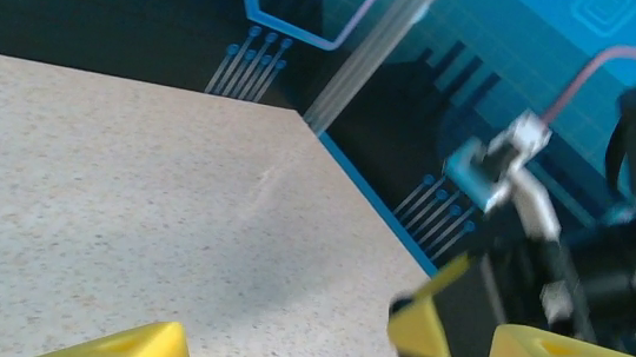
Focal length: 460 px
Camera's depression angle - 25°
